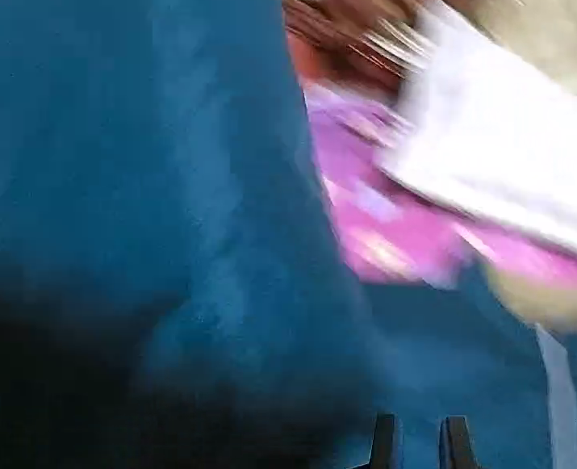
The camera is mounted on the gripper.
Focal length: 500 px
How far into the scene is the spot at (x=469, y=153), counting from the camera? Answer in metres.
0.509 m or so.
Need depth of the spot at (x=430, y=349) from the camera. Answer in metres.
0.321 m from the camera.
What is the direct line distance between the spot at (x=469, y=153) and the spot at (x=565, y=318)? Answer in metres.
That's roughly 0.210 m.
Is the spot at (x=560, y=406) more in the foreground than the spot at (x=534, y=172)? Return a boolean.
True
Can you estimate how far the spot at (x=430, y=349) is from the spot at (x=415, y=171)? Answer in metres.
About 0.226 m apart.
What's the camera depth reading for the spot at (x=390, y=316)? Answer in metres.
I'd estimate 0.332 m.
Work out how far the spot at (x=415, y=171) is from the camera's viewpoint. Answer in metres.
That's 0.492 m.
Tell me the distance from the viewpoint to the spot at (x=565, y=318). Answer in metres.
Roughly 0.388 m.
